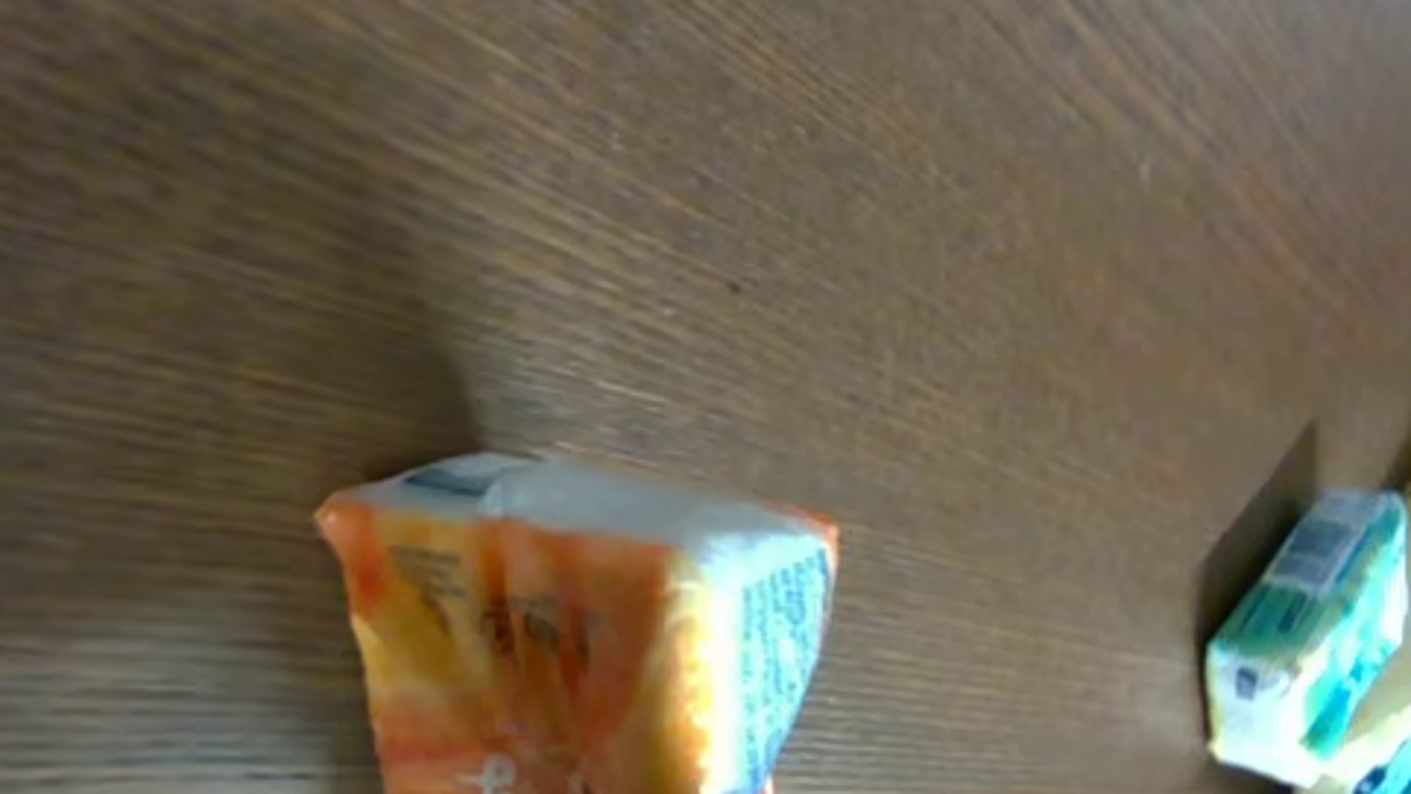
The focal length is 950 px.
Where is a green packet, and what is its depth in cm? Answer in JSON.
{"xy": [1304, 643], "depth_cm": 25.2}
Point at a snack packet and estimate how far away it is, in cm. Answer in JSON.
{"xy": [589, 607], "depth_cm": 7.9}
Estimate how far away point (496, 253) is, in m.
0.11
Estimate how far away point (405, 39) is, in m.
0.10
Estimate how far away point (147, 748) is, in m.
0.10
